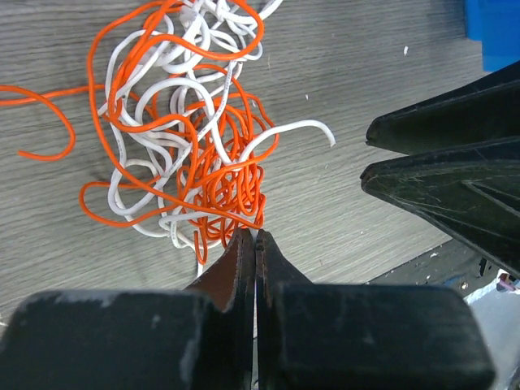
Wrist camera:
Q: Please report the distance between the lens and the blue bin @ column 499, row 14. (Unit: millimeters)
A: About 184 mm.
Q: Is the blue bin @ column 499, row 14 on the left or right of the gripper as seen in the photo?
A: Right.
